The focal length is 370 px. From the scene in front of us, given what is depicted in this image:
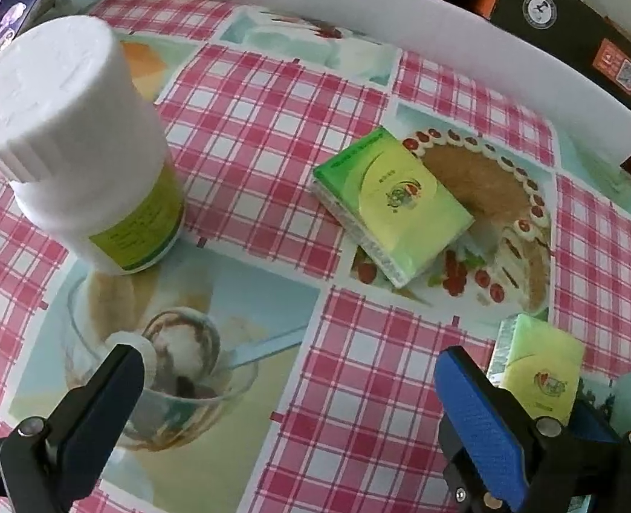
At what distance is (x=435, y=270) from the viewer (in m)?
0.171

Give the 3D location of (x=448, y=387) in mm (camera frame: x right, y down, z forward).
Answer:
(41, 40, 103)

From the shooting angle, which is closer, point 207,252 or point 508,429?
point 508,429

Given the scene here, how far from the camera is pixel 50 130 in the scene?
0.208 ft

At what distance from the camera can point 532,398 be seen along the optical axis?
12.9 centimetres

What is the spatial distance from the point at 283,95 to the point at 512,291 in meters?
0.163

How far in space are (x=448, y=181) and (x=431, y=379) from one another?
0.104m

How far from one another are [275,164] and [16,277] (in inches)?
5.71

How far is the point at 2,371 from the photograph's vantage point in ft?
0.396

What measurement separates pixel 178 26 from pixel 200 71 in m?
0.057

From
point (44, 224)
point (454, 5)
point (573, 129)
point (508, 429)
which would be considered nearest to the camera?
point (508, 429)

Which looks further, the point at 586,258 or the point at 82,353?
the point at 586,258

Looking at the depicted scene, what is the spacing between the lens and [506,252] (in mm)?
180

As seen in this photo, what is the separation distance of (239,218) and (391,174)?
0.235ft

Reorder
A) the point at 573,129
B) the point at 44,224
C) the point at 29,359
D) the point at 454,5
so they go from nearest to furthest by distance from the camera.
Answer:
1. the point at 44,224
2. the point at 29,359
3. the point at 454,5
4. the point at 573,129

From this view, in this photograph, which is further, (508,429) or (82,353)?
(82,353)

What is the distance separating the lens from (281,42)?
21.1cm

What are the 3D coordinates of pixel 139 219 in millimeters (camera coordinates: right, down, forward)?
(-58, -12, 113)

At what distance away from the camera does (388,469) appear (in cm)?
13.4

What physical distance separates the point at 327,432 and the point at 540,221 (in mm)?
166

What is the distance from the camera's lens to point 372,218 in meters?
0.151

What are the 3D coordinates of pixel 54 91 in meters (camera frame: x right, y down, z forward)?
(-0.060, -0.038, 0.064)

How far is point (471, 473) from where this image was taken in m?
0.099
